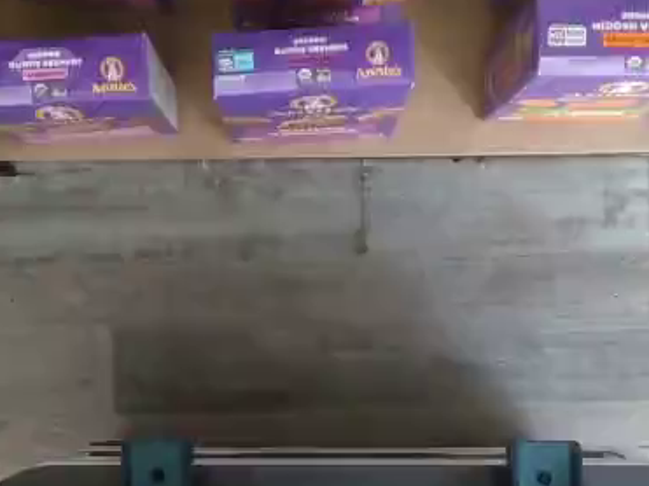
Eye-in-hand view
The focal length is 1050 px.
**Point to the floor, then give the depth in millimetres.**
(x=261, y=305), 995 mm

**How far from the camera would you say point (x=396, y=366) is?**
About 994 mm

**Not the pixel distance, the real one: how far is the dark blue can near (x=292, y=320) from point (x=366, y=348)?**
Not in view

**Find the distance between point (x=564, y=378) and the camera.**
About 996 mm

